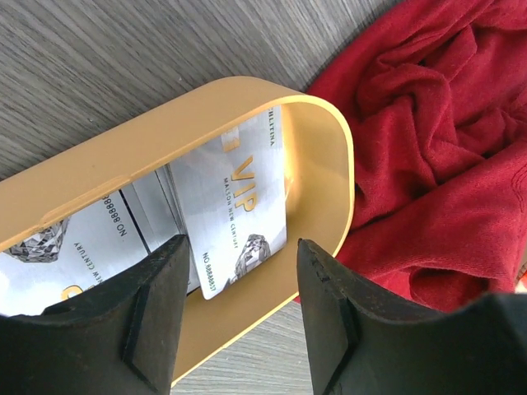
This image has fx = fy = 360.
Direction to move the gripper sideways, toward the red cloth at (469, 147): right.
From the camera's view, relative to the whitish VIP card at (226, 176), the red cloth at (469, 147) is on the right.
